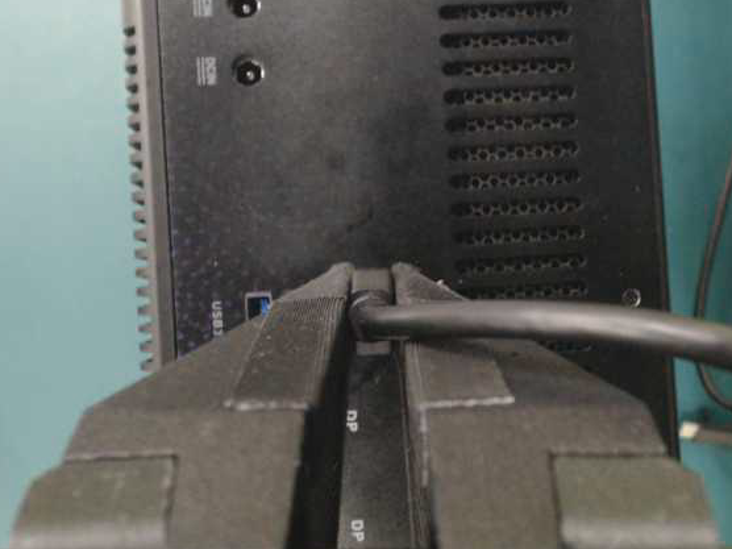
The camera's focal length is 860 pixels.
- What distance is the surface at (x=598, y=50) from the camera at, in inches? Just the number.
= 7.3
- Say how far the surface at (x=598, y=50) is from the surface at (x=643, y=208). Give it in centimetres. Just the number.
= 3.6
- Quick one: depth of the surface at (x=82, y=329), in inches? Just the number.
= 13.8
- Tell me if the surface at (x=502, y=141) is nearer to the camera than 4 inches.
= no
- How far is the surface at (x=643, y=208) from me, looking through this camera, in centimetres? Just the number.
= 18.6
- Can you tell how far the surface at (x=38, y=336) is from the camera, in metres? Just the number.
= 0.350
